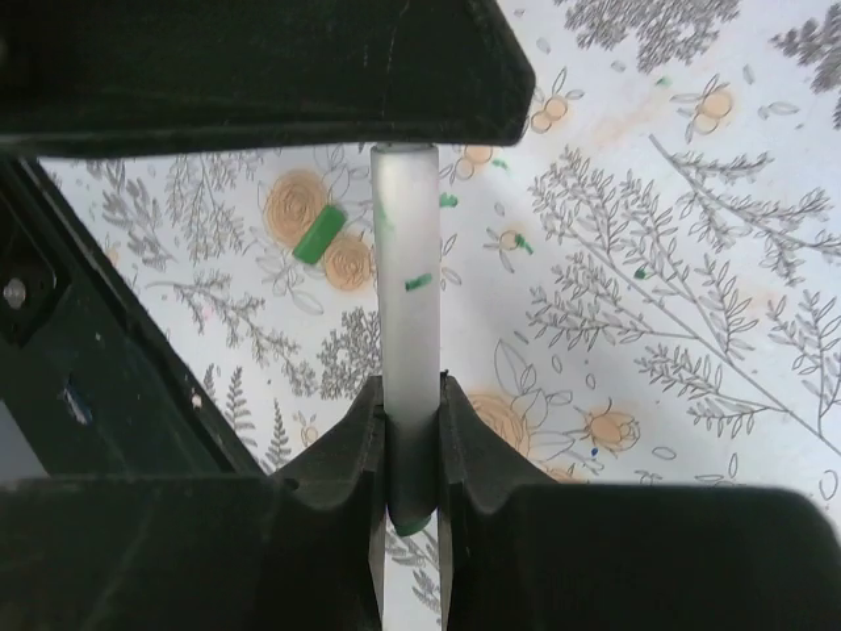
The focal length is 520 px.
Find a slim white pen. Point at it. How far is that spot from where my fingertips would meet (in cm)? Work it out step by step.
Where the fingertips would meet: at (416, 387), depth ~ 14.9 cm
Slim white pen: at (404, 170), depth ~ 8.9 cm
Ahead = object depth - fingertip depth = 8.9 - 14.9 = -6.0 cm
Right of the fingertips ~ -0.2 cm
Down from the fingertips ~ -4.5 cm
Straight-line distance = sqrt(ahead**2 + right**2 + down**2) = sqrt((-6.0)**2 + (-0.2)**2 + (-4.5)**2) = 7.5 cm
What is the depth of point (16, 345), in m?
0.352
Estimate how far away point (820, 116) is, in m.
0.184
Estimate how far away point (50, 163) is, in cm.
33.6
